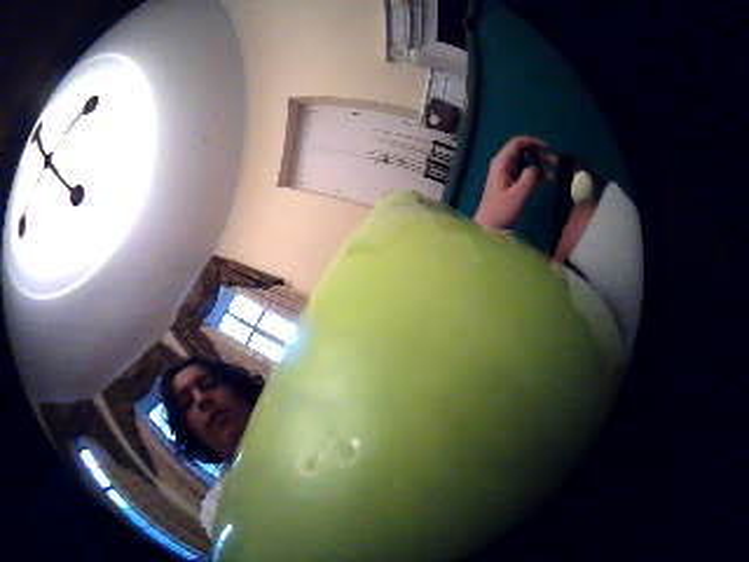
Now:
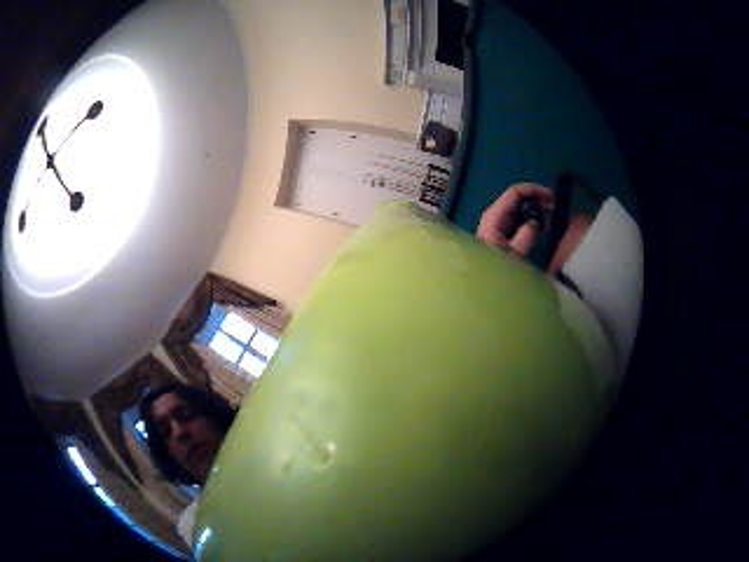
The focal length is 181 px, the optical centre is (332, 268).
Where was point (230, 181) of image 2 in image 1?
[231, 164]
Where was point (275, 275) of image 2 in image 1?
[280, 255]
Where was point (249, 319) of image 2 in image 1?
[256, 300]
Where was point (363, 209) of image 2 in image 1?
[368, 186]
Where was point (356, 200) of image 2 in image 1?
[360, 177]
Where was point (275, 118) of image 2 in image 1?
[274, 98]
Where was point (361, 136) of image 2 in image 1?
[363, 113]
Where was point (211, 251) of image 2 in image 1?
[215, 235]
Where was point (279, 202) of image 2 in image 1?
[281, 183]
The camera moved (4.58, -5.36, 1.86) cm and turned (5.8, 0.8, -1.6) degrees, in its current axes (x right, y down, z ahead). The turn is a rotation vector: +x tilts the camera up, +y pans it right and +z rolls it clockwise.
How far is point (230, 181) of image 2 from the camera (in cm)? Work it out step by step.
Match in image 1: (231, 164)
Lens distortion: too large to triangulate
Estimated depth ≈ 269.5 cm
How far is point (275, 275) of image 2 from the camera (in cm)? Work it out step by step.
Match in image 1: (280, 255)
Lens distortion: small
With the camera's turn undone = (280, 255) rotated by (-5.8, -0.8, 1.6) degrees = (278, 272)
Disparity in x = 278 - 275 = 3 px, too small to triangulate
Estimated depth ≈ 266.8 cm
